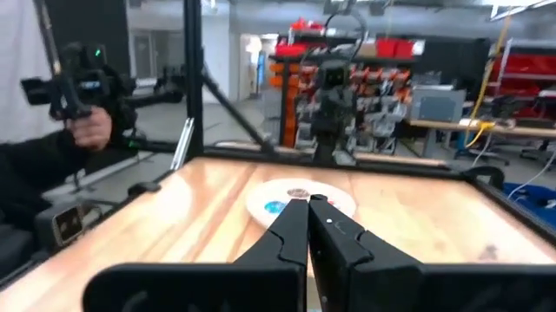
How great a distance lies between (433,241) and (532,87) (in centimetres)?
412.9

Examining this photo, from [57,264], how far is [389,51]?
2.216m

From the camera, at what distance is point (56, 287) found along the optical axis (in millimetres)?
311

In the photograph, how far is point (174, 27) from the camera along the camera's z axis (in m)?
4.042

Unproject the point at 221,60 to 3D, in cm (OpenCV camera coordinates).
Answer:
(-97.8, -166.0, 475.3)

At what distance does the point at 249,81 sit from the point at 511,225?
4650 millimetres

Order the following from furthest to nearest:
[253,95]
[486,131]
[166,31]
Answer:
1. [253,95]
2. [166,31]
3. [486,131]

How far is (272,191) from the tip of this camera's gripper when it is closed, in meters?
0.435

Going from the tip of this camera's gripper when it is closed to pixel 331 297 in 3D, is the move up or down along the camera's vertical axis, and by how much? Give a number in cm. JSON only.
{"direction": "down", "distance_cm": 1.9}

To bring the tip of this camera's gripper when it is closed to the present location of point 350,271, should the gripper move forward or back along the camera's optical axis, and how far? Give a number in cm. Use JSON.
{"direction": "back", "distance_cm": 5.0}

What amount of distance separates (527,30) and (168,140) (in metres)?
4.630

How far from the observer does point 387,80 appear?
2.086m

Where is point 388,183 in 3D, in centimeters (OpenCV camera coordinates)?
(25.7, 6.0, 66.1)

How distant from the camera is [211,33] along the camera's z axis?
465.8 centimetres

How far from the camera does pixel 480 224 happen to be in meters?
0.496

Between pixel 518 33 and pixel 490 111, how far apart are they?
195.3 centimetres

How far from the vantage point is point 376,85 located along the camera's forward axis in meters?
2.102

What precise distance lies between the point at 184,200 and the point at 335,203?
281mm

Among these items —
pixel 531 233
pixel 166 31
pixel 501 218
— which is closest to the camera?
pixel 531 233

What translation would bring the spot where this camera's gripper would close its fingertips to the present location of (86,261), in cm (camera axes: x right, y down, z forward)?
(-25.6, 11.3, 24.5)

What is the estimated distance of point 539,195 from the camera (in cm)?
221.5

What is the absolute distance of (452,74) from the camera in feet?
11.264

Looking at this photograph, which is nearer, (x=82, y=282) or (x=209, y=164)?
(x=82, y=282)

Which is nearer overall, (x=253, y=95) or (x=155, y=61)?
(x=155, y=61)

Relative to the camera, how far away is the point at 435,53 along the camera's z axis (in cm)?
344.1

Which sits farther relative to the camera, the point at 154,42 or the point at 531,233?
the point at 154,42

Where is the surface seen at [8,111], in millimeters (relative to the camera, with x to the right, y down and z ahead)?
(-1756, -302, 1801)
